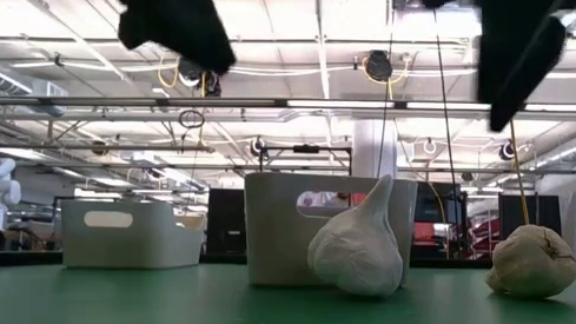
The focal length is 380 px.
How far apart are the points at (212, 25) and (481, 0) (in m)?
0.204
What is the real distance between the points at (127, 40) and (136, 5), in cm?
5.0
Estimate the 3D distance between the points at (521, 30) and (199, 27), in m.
0.231
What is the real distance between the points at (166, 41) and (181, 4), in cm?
4.7
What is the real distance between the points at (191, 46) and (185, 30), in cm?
3.6
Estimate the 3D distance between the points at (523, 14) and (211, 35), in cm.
22.7
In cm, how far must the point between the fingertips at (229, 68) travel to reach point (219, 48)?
2.4
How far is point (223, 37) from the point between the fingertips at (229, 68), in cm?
2.8
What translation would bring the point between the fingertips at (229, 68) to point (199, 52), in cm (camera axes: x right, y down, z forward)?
-2.6, -1.5, 0.0
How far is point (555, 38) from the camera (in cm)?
31.3
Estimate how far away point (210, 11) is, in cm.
30.7
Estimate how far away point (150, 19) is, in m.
0.328
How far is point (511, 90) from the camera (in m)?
0.295
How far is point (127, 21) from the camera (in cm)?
35.3
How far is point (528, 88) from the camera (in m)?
0.291
